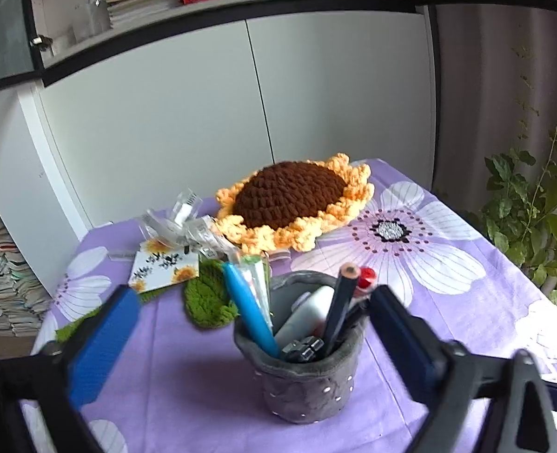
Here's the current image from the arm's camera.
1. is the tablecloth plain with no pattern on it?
no, it has big flowers printed on it.
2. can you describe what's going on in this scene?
a robot gripper is reaching over a table with a purple floral cloth, with its jaws on either side of a grey cup holding pens and other bits. behind the cup there's a crocheted sunflower with green knitted pieces and some clear plastic wrapping. pale cabinet doors are in the background, with a leafy plant off to the right.
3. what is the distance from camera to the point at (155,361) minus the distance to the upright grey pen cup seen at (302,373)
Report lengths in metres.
0.112 meters.
